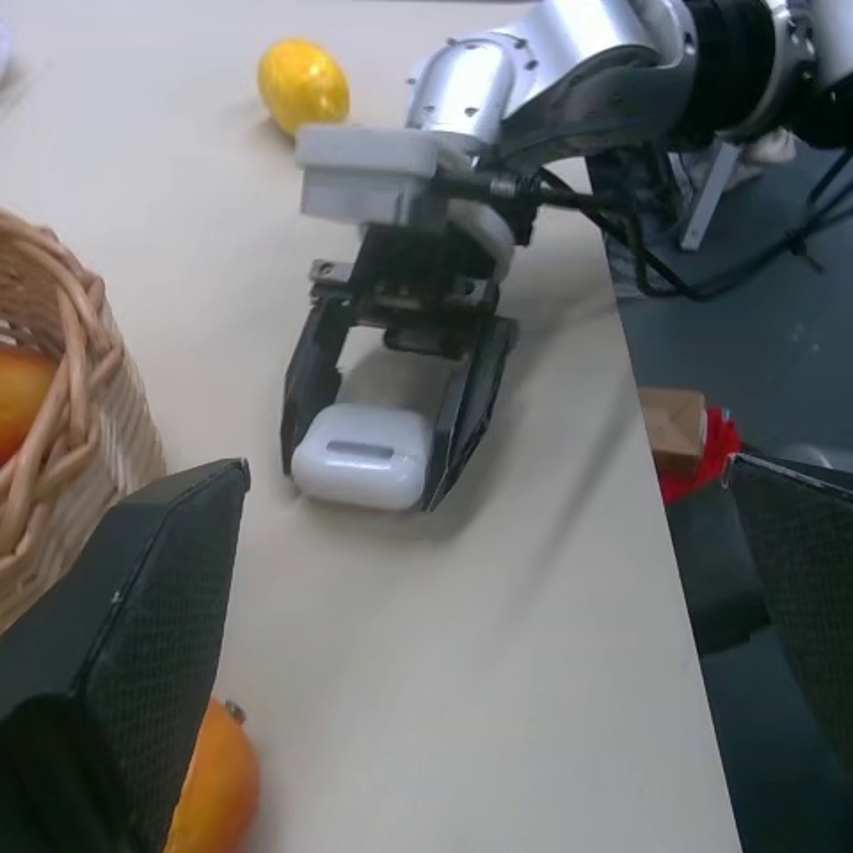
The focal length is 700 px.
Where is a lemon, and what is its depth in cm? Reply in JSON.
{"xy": [304, 87], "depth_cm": 43.5}
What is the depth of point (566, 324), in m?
0.351
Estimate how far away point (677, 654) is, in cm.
24.4
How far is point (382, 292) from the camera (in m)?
0.279
